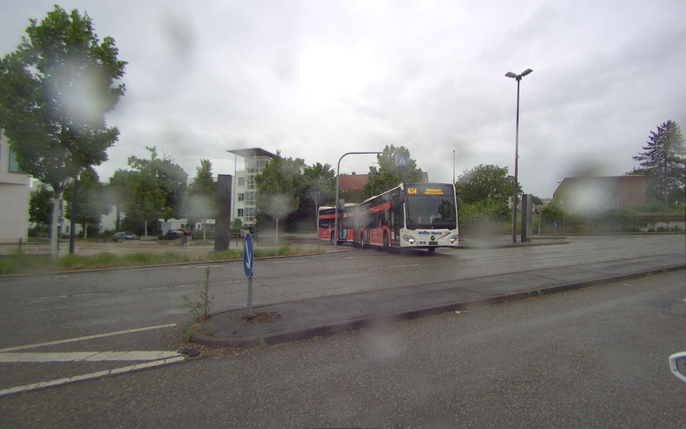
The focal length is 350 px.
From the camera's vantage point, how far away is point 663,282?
26.6 feet

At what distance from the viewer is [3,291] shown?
682 cm

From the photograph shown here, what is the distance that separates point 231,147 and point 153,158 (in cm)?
1525

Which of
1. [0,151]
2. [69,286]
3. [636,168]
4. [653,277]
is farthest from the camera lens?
[636,168]

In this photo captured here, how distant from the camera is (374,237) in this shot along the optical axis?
19.2m

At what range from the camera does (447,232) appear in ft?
49.2

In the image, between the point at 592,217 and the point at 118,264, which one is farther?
the point at 592,217

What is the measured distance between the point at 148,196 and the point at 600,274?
38533mm

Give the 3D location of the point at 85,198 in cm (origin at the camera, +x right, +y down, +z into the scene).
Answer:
(-3093, -216, 4183)

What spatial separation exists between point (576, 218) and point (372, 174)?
24294 mm

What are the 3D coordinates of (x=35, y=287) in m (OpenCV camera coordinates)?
(-6.32, 1.38, 7.17)

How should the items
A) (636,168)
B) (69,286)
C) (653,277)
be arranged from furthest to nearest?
(636,168), (653,277), (69,286)

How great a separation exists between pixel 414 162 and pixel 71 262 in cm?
4176

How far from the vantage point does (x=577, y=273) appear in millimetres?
8441

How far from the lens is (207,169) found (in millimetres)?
33324

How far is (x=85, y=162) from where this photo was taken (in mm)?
11943

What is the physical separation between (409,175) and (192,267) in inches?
1450

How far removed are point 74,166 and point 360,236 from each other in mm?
15679

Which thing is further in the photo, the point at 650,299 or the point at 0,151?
the point at 0,151

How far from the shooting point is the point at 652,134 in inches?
2601

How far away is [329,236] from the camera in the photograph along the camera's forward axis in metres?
28.6

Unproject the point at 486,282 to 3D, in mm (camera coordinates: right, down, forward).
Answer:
(2821, 1266, 7060)

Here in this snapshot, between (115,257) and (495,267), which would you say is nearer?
(495,267)
